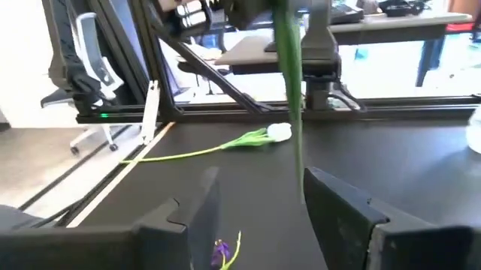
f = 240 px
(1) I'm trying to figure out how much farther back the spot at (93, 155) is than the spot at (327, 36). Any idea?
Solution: 171.3 cm.
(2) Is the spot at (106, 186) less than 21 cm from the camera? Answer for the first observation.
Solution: No
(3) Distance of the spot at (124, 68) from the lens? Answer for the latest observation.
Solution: 263.9 cm from the camera.
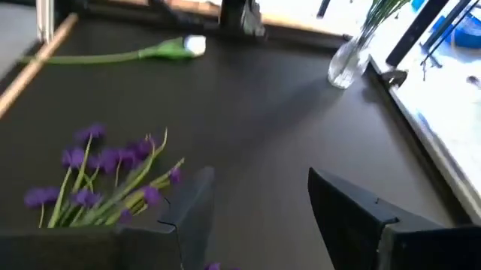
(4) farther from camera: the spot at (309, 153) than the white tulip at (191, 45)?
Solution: No
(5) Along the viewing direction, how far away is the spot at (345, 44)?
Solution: I'd say 50.3 cm.
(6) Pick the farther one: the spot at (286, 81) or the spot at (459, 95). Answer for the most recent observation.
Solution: The more distant is the spot at (459, 95).
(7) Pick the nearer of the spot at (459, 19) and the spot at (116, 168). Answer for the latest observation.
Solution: The spot at (116, 168) is nearer the lens.
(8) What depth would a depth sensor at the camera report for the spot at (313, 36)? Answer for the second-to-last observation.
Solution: 46.2 cm or so.
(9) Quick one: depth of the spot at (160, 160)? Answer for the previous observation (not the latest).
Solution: About 46.1 cm.
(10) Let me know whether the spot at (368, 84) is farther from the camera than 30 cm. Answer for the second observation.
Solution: Yes
